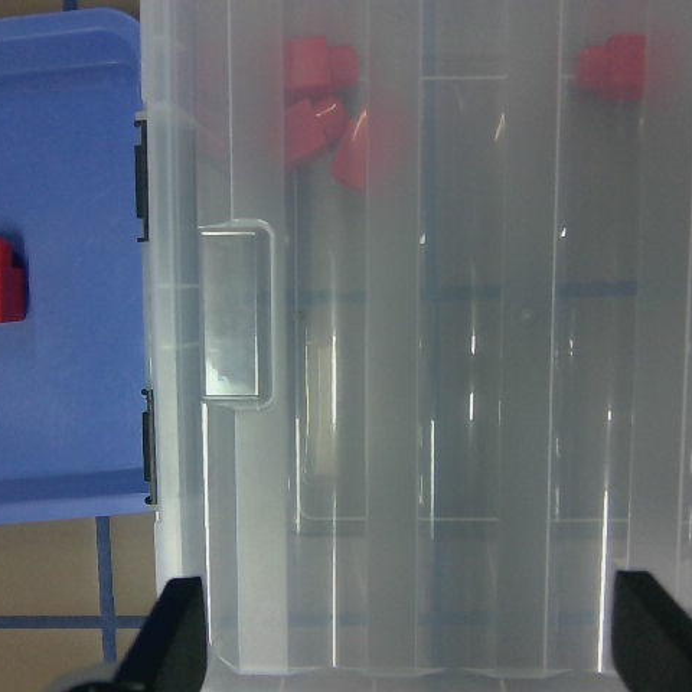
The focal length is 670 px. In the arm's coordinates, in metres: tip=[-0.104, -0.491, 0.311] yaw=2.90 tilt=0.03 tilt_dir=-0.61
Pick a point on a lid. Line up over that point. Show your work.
Lid: pixel (13, 417)
Going straight down, the gripper lands at: (382, 389)
Error right in the picture ≈ -0.261 m
Error up in the picture ≈ -0.018 m
Picture right, in the arm's axes = (cos(yaw), sin(yaw)) = (cos(2.90), sin(2.90)) = (-0.971, 0.239)
Picture up, in the arm's axes = (-sin(yaw), cos(yaw)) = (-0.239, -0.971)
Move = error right × picture right + error up × picture up = -0.261 × (-0.971, 0.239) + (-0.018) × (-0.239, -0.971) = (0.258, -0.045) m
Target = tip + move = (-0.104, -0.491) + (0.258, -0.045) = (0.154, -0.536) m
Length of the move = √(0.258² + (-0.045)²) = 0.262 m
Already lined up (within 0.02 m)? 0.262 ≥ 0.02, so no
